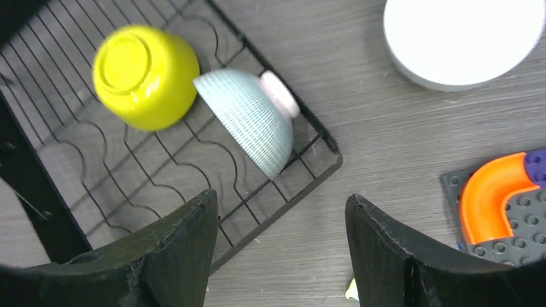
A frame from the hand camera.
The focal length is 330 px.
In reality, the gridded bowl located at column 252, row 103 is 3.4 inches wide.
